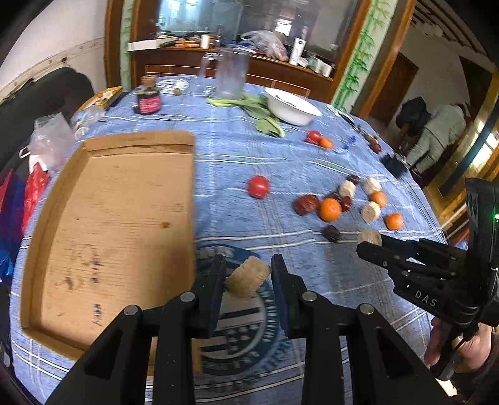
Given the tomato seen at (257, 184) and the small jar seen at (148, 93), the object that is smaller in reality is the tomato.
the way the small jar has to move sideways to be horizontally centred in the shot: right.
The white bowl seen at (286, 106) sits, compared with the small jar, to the right in the photo.
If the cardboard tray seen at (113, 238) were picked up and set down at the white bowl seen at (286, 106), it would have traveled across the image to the right.
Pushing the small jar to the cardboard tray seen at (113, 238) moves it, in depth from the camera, closer
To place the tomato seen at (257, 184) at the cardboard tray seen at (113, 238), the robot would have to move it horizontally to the left in the image.
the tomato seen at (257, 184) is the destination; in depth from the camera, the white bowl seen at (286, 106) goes closer
